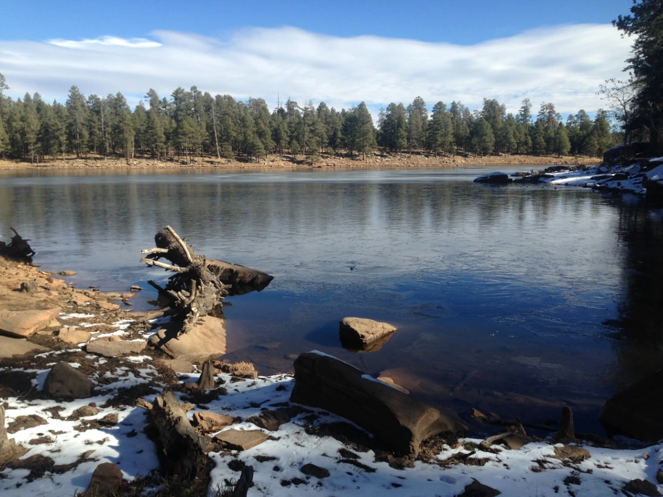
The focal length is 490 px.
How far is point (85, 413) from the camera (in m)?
5.67
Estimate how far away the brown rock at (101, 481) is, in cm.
428.9
